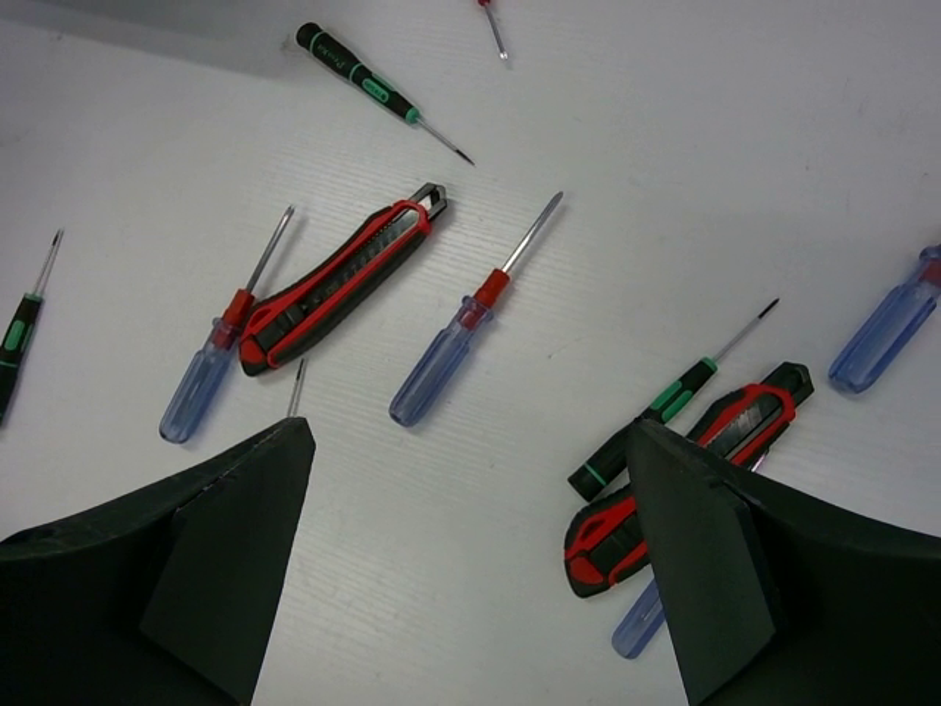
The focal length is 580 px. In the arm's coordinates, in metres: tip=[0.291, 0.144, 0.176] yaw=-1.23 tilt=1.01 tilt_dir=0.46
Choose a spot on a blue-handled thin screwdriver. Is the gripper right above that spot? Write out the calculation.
Blue-handled thin screwdriver: at (203, 375)
Where the gripper would land: (532, 433)
Offset right in the image ≈ -0.198 m
Offset up in the image ≈ 0.036 m
Image right, in the arm's axes = (cos(yaw), sin(yaw)) = (cos(-1.23), sin(-1.23)) = (0.334, -0.942)
Image up, in the arm's axes = (-sin(yaw), cos(yaw)) = (0.942, 0.334)
Move = offset right × image right + offset up × image up = -0.198 × (0.334, -0.942) + 0.036 × (0.942, 0.334) = (-0.032, 0.199) m
New position = tip + move = (0.291, 0.144) + (-0.032, 0.199) = (0.259, 0.343) m
Length of the move = √((-0.032)² + 0.199²) = 0.202 m
Lined up (within 0.02 m)? 0.202 ≥ 0.02, so no
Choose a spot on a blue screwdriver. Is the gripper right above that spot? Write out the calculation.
Blue screwdriver: at (449, 349)
Where the gripper would land: (532, 433)
Offset right in the image ≈ -0.044 m
Offset up in the image ≈ 0.046 m
Image right, in the arm's axes = (cos(yaw), sin(yaw)) = (cos(-1.23), sin(-1.23)) = (0.334, -0.942)
Image up, in the arm's axes = (-sin(yaw), cos(yaw)) = (0.942, 0.334)
Move = offset right × image right + offset up × image up = -0.044 × (0.334, -0.942) + 0.046 × (0.942, 0.334) = (0.029, 0.057) m
New position = tip + move = (0.291, 0.144) + (0.029, 0.057) = (0.320, 0.201) m
Length of the move = √(0.029² + 0.057²) = 0.064 m
Lined up (within 0.02 m)? 0.064 ≥ 0.02, so no
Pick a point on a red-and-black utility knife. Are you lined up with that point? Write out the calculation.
Red-and-black utility knife: at (291, 319)
Where the gripper would land: (532, 433)
Offset right in the image ≈ -0.138 m
Offset up in the image ≈ 0.067 m
Image right, in the arm's axes = (cos(yaw), sin(yaw)) = (cos(-1.23), sin(-1.23)) = (0.334, -0.942)
Image up, in the arm's axes = (-sin(yaw), cos(yaw)) = (0.942, 0.334)
Move = offset right × image right + offset up × image up = -0.138 × (0.334, -0.942) + 0.067 × (0.942, 0.334) = (0.017, 0.152) m
New position = tip + move = (0.291, 0.144) + (0.017, 0.152) = (0.308, 0.296) m
Length of the move = √(0.017² + 0.152²) = 0.153 m
Lined up (within 0.02 m)? 0.153 ≥ 0.02, so no
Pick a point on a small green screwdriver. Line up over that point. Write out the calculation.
Small green screwdriver: at (315, 40)
Where the gripper would land: (532, 433)
Offset right in the image ≈ -0.128 m
Offset up in the image ≈ 0.246 m
Image right, in the arm's axes = (cos(yaw), sin(yaw)) = (cos(-1.23), sin(-1.23)) = (0.334, -0.942)
Image up, in the arm's axes = (-sin(yaw), cos(yaw)) = (0.942, 0.334)
Move = offset right × image right + offset up × image up = -0.128 × (0.334, -0.942) + 0.246 × (0.942, 0.334) = (0.189, 0.203) m
New position = tip + move = (0.291, 0.144) + (0.189, 0.203) = (0.480, 0.347) m
Length of the move = √(0.189² + 0.203²) = 0.277 m
Already lined up (within 0.02 m)? 0.277 ≥ 0.02, so no
